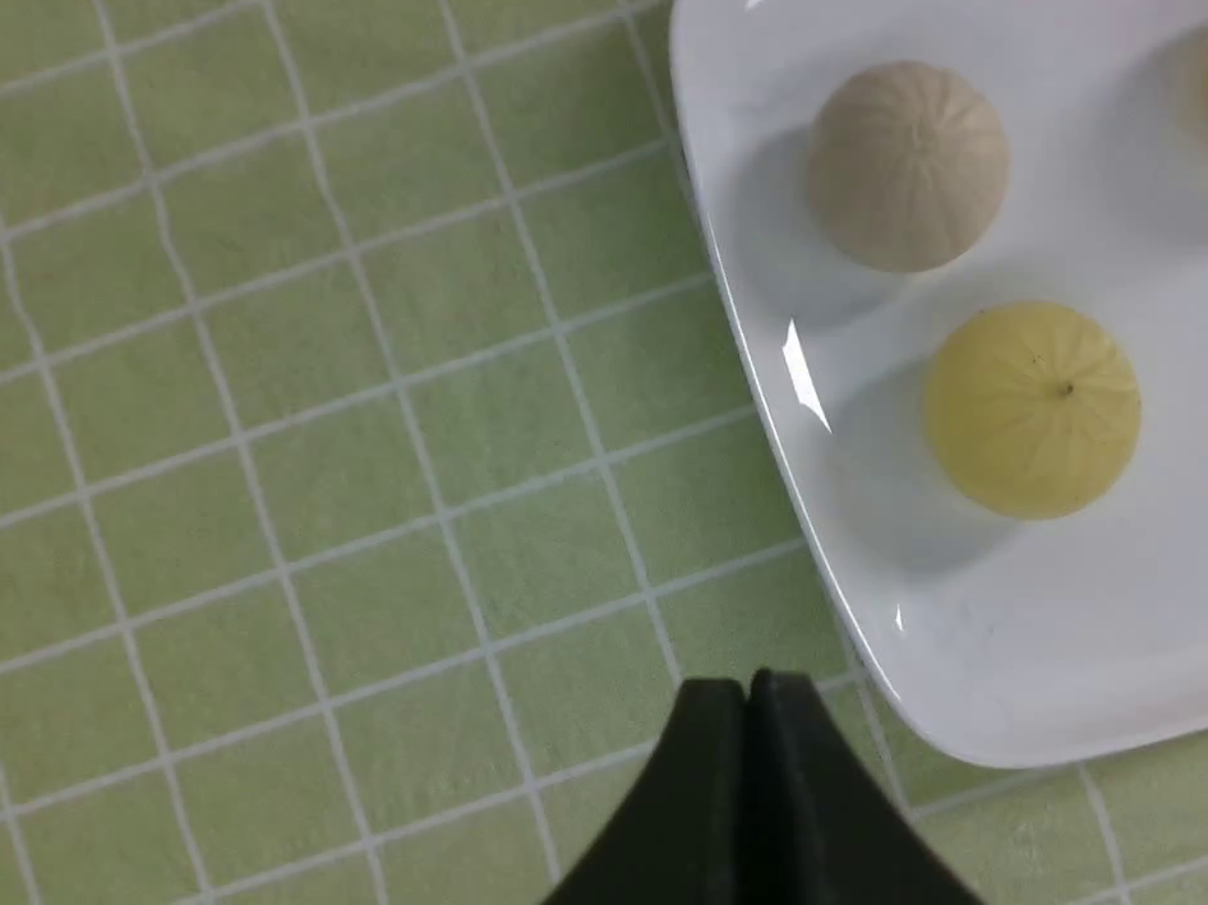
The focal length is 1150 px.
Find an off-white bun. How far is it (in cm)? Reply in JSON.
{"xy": [911, 153], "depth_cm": 27.8}
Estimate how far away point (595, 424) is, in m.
0.33
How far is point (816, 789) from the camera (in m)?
0.09
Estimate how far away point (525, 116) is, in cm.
33.1
